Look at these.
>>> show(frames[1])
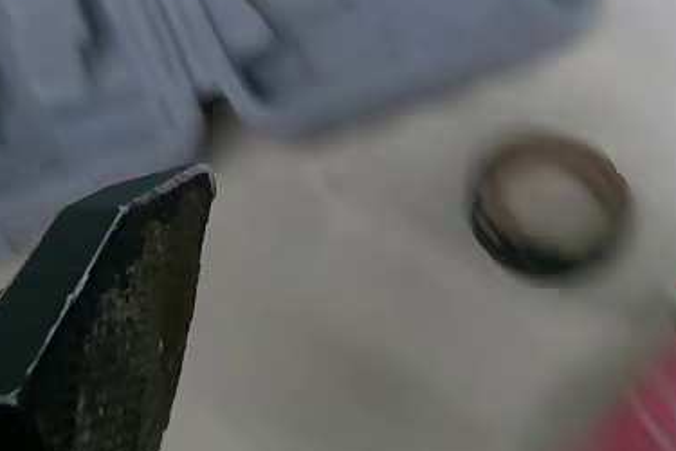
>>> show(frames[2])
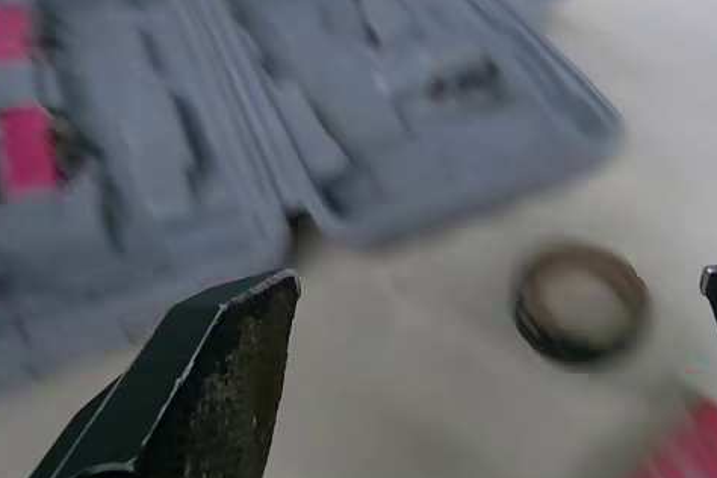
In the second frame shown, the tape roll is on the right.
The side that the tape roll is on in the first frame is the right.
